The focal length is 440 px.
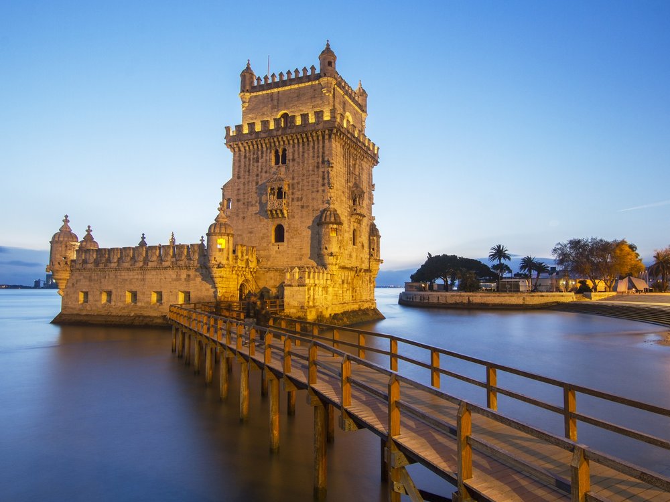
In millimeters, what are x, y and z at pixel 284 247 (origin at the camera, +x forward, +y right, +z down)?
(33933, -3828, -292)

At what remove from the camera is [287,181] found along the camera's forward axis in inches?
1343

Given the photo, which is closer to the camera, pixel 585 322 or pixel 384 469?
pixel 384 469

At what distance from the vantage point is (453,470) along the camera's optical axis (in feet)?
16.8

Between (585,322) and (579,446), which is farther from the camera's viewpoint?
(585,322)

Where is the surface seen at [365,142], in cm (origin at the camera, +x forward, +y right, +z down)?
(3931, 275, -969)

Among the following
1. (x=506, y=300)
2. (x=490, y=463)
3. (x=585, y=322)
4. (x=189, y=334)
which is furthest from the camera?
(x=506, y=300)

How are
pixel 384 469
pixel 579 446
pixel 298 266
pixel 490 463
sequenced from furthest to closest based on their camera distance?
pixel 298 266 > pixel 384 469 > pixel 490 463 > pixel 579 446

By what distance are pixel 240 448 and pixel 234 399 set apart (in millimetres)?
4287

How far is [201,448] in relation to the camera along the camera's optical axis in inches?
444

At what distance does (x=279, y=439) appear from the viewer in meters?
11.3

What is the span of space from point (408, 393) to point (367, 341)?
812 inches

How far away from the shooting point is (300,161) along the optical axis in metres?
34.1

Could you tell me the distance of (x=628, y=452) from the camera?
9767 millimetres

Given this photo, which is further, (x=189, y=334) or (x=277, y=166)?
(x=277, y=166)

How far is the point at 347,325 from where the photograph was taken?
3466 centimetres

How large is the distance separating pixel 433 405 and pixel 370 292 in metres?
33.4

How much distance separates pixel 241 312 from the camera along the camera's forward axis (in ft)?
68.2

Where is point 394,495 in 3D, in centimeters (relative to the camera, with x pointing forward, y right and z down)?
(660, 91, 369)

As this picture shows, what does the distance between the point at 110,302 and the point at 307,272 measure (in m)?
18.4

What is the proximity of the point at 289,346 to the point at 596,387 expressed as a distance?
42.2 feet

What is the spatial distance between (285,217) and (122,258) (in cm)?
1414

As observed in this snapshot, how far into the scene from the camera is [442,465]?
5.31 meters
